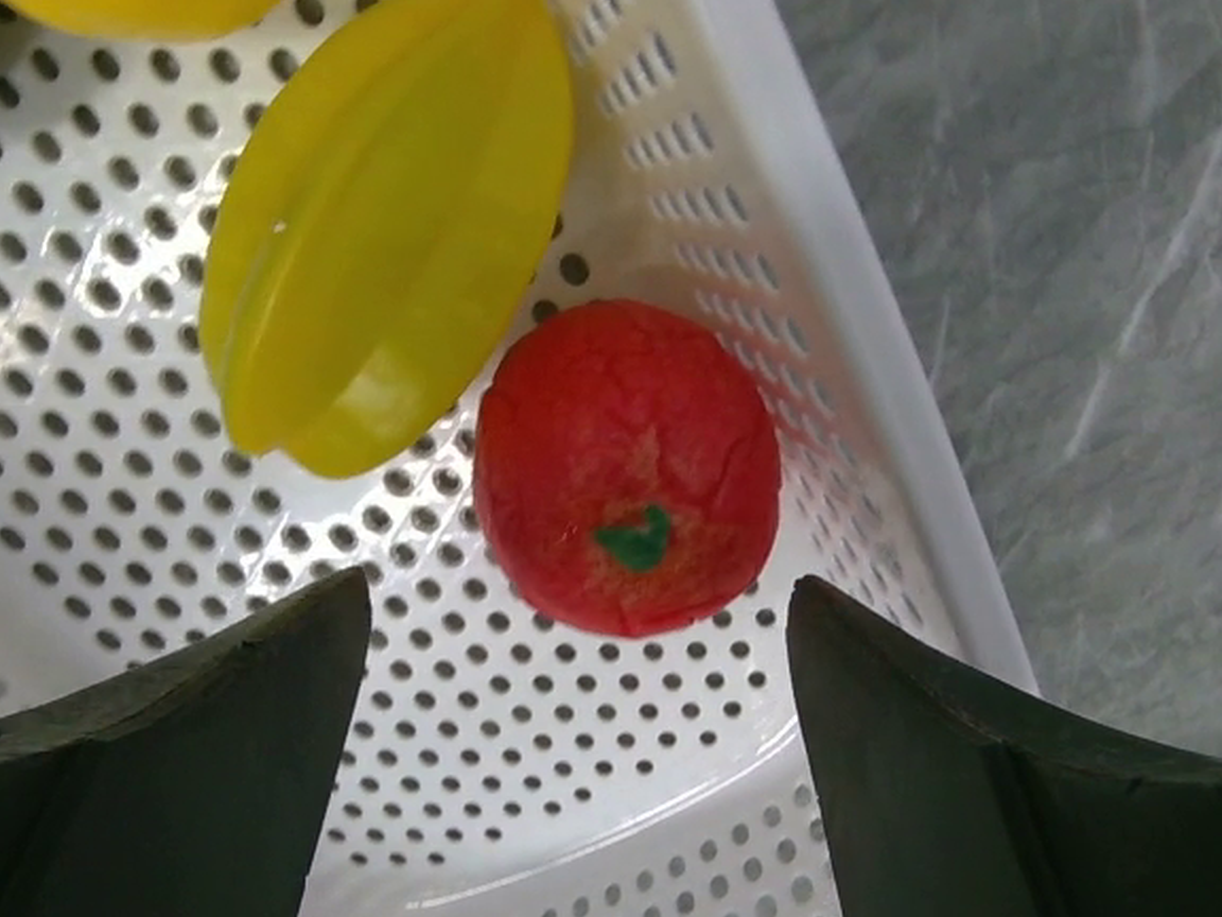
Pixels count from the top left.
more distant of the red tomato / the white basket = The white basket.
the red tomato est. width = 57 millimetres.
